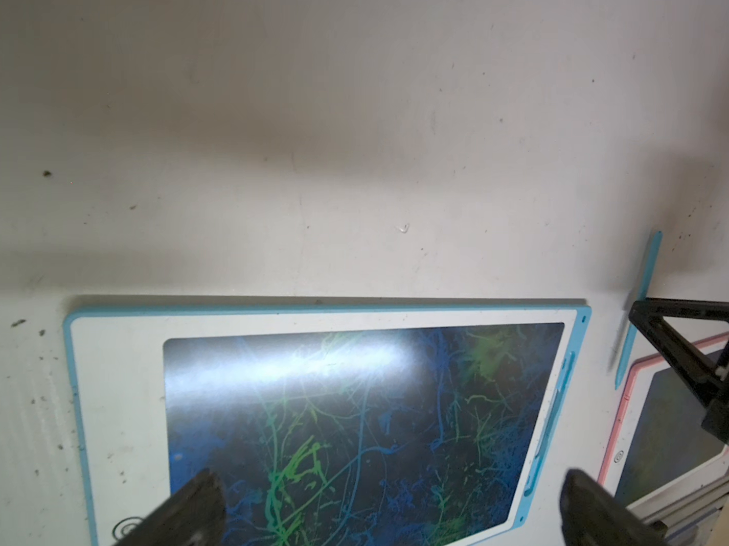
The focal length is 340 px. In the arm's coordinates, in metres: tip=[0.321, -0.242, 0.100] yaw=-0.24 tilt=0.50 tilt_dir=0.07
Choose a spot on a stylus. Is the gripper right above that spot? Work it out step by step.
Stylus: at (644, 286)
Where the gripper would land: (312, 353)
Error right in the image ≈ 0.266 m
Error up in the image ≈ -0.005 m (measured in the arm's xy plane; from this camera angle, the point appears above the landing spot)
Image right, in the arm's axes = (cos(yaw), sin(yaw)) = (cos(-0.24), sin(-0.24)) = (0.971, -0.238)
Image up, in the arm's axes = (-sin(yaw), cos(yaw)) = (0.238, 0.971)
Move = error right · image right + error up · image up = 0.266 · (0.971, -0.238) + (-0.005) · (0.238, 0.971) = (0.257, -0.068) m
Target = tip + move = (0.321, -0.242) + (0.257, -0.068) = (0.578, -0.310) m
Distance to move = √(0.257² + (-0.068)²) = 0.266 m
Lined up (within 0.02 m)? 0.266 ≥ 0.02, so no
